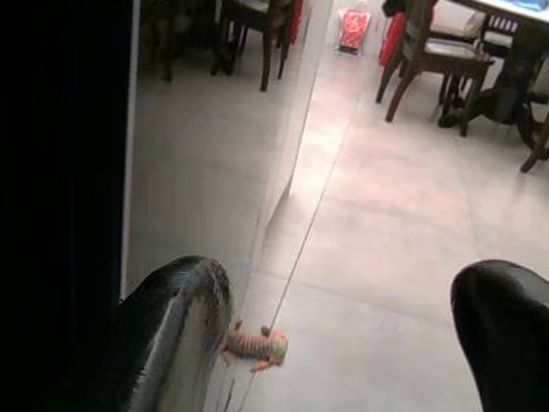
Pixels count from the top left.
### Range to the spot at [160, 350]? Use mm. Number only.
68

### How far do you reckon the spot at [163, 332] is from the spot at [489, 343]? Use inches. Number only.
2.0

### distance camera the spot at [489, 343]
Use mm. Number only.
85

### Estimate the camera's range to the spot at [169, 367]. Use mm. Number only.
67

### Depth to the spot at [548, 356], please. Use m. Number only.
0.068

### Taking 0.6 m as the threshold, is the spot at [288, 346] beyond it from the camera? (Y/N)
Y.

